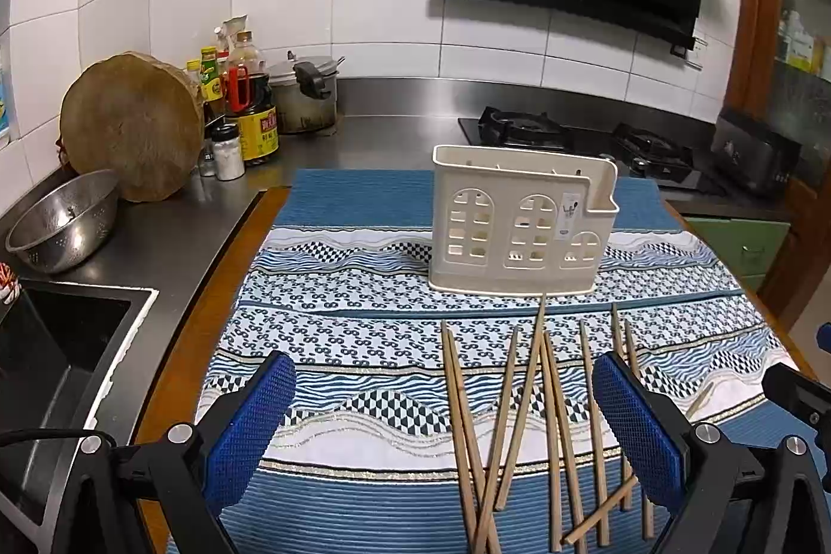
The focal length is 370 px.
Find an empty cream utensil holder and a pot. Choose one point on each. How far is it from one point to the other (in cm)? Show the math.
Empty cream utensil holder: pixel (521, 223), depth ≈ 35.1 cm
Pot: pixel (309, 94), depth ≈ 77.2 cm
Offset across the image ≈ 51.8 cm
Depth offset = 77.2 − 35.1 = 42.1 cm
Total distance = √(offset across the image² + depth offset²) = √(51.8² + 42.1²) = 66.8 cm
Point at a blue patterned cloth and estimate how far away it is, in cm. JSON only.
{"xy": [345, 295], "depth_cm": 36.9}
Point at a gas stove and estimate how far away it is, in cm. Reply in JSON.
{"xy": [584, 139], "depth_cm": 101.3}
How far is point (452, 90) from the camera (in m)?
1.04
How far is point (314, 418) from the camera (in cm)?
26.1
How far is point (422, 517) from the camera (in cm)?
20.5
